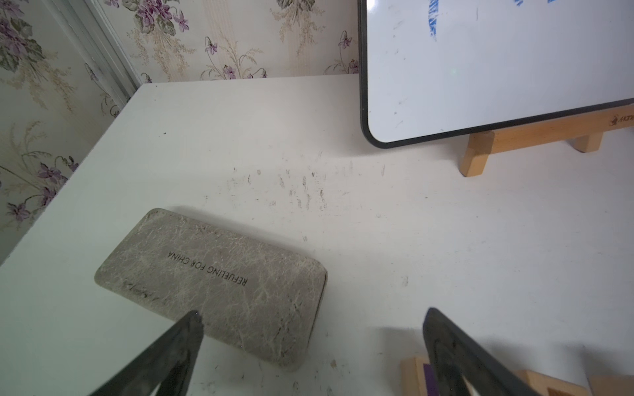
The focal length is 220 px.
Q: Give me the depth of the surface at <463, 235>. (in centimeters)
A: It's about 20.7 centimeters away.
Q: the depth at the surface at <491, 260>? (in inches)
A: Approximately 7.6 inches.
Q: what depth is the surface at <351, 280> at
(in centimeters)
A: Somewhere near 18.6 centimeters.
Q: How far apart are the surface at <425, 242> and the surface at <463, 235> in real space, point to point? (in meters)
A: I get 0.038 meters.
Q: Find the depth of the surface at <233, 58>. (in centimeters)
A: 40.3 centimeters.
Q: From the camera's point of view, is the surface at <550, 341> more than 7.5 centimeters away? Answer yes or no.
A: Yes
